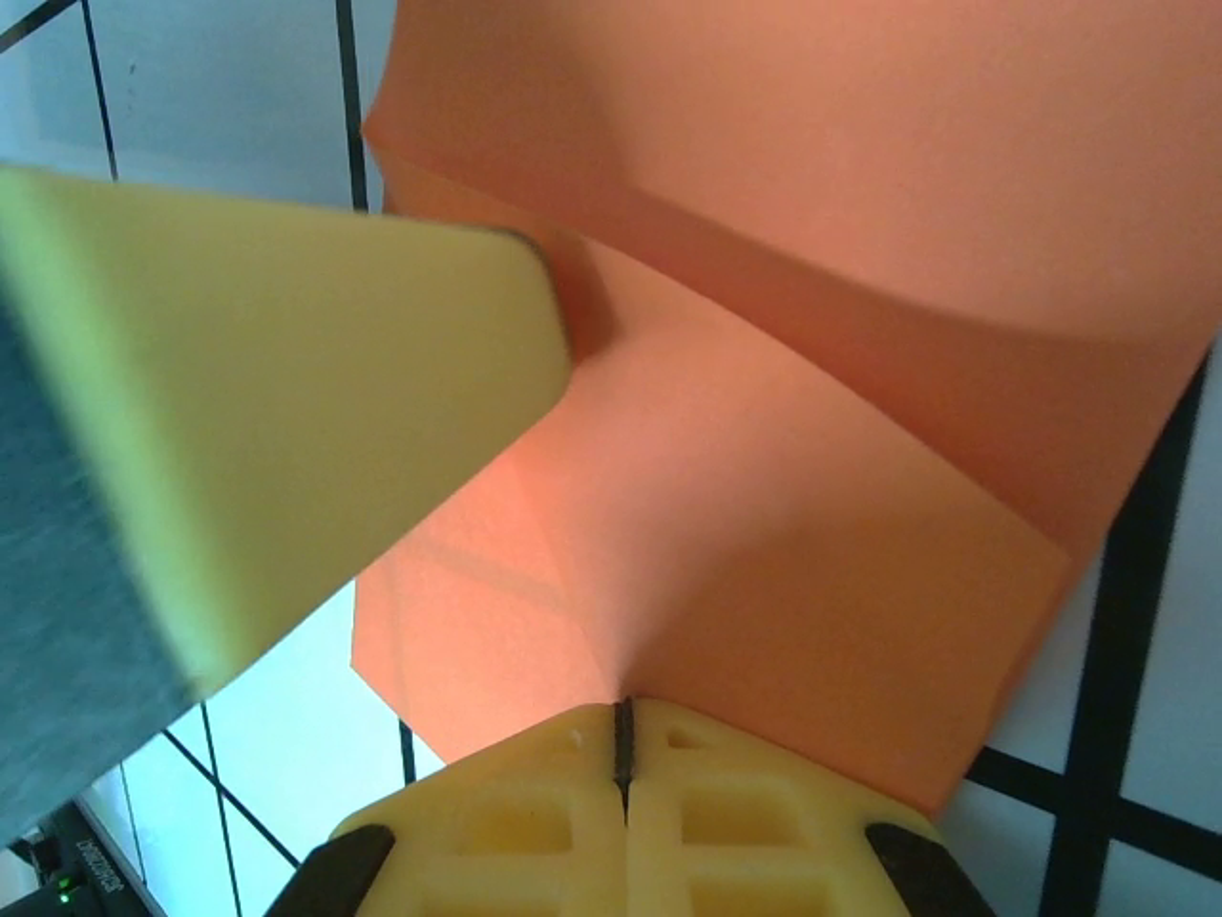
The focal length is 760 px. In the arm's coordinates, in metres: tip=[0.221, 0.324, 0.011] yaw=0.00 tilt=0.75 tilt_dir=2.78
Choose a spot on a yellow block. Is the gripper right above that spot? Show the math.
Yellow block: at (277, 381)
Going straight down, the gripper lands at: (638, 737)
Error right in the image ~ 0.005 m (measured parallel to the ground, though from here the point appears left of the landing spot)
Error up in the image ~ 0.048 m
Image right, in the arm's axes = (cos(yaw), sin(yaw)) = (cos(0.00), sin(0.00)) = (1.000, 0.000)
Image up, in the arm's axes = (-sin(yaw), cos(yaw)) = (0.000, 1.000)
Move = error right * image right + error up * image up = 0.005 * (1.000, 0.000) + 0.048 * (0.000, 1.000) = (0.005, 0.048) m
Goal = tip + move = (0.221, 0.324) + (0.005, 0.048) = (0.226, 0.372) m
Distance to move = sqrt(0.005**2 + 0.048**2) = 0.048 m
Lined up (within 0.02 m)? 0.048 >= 0.02, so no
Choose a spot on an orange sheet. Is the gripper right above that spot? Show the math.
Orange sheet: at (770, 520)
Going straight down, the gripper lands at: (638, 737)
Error right in the image ~ 0.019 m
Error up in the image ~ 0.031 m
Image right, in the arm's axes = (cos(yaw), sin(yaw)) = (cos(0.00), sin(0.00)) = (1.000, 0.000)
Image up, in the arm's axes = (-sin(yaw), cos(yaw)) = (0.000, 1.000)
Move = error right * image right + error up * image up = 0.019 * (1.000, 0.000) + 0.031 * (0.000, 1.000) = (0.019, 0.031) m
Goal = tip + move = (0.221, 0.324) + (0.019, 0.031) = (0.240, 0.355) m
Distance to move = sqrt(0.019**2 + 0.031**2) = 0.036 m
Lined up (within 0.02 m)? 0.036 >= 0.02, so no
